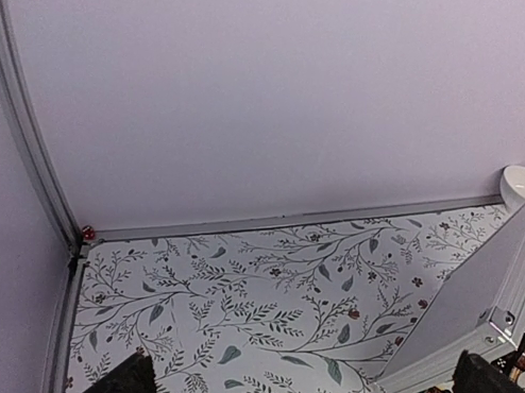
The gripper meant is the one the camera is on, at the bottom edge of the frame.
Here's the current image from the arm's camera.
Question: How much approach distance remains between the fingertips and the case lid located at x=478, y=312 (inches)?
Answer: 4.5

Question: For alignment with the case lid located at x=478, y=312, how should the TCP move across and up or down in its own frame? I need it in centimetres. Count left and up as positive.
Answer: [-12.7, -9.2]

